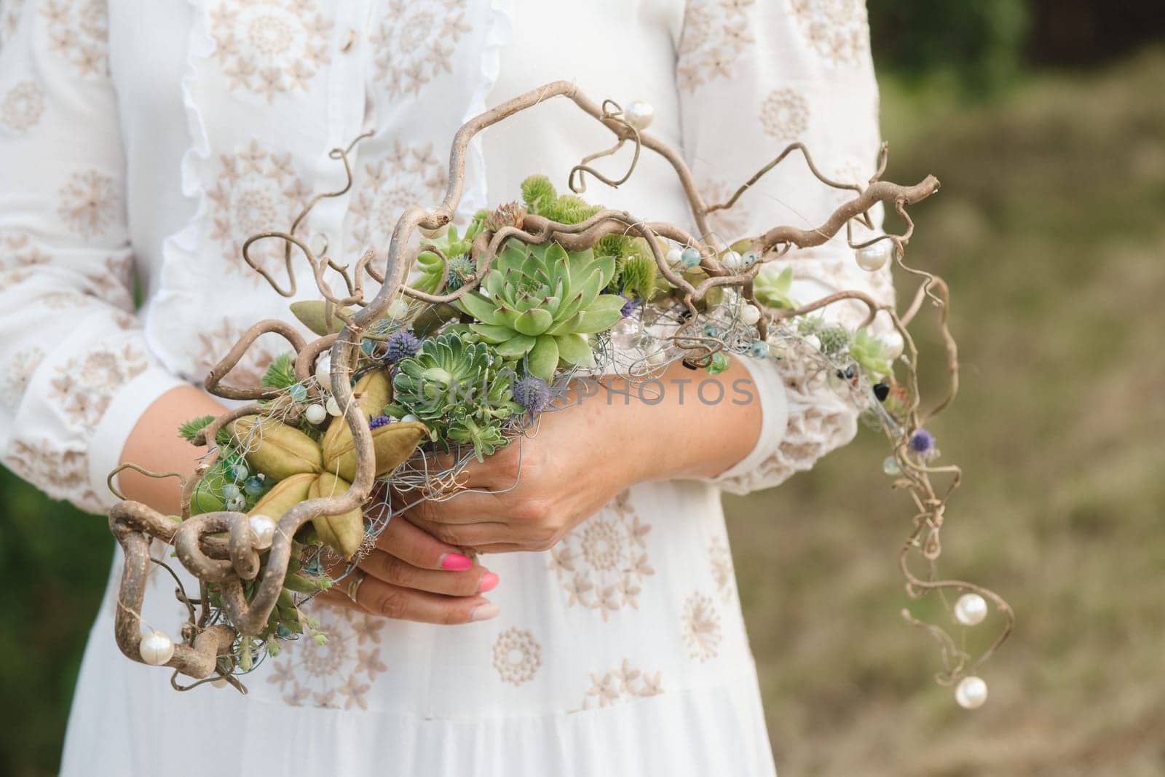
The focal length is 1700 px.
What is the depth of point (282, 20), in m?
1.073
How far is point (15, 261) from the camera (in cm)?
111.9
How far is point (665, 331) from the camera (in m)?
0.924
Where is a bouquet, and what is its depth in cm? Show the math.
Position in the image: (501, 375)
Edges: (110, 515), (935, 277)
Apparent size = √((935 - 110)² + (515 - 277)²) = 859 px
True size ≈ 43.0 cm
Depth = focal length · true size / apparent size = 1700 · 43.0 / 859 = 85.1 cm
